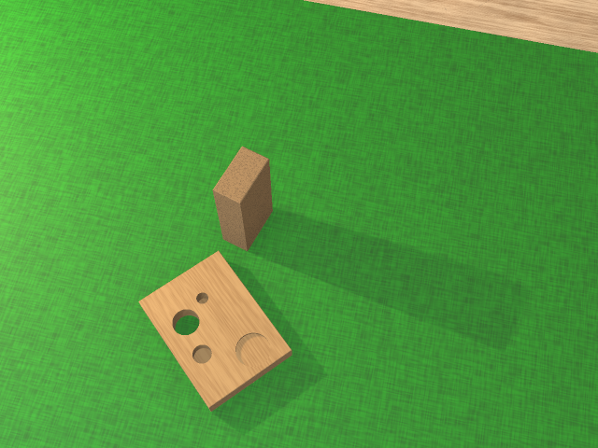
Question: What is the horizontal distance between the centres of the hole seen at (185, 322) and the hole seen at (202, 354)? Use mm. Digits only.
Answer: 38

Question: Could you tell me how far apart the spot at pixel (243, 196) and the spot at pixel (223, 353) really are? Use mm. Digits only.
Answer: 160

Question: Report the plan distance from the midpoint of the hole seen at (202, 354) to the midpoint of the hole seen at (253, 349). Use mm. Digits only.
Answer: 51

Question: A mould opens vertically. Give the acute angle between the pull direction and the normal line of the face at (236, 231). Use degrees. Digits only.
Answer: 90

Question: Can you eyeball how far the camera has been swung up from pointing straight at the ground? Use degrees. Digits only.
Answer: 26

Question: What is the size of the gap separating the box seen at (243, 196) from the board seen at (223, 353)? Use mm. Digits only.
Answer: 20

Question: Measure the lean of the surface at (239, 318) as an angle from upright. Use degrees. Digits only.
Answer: 90

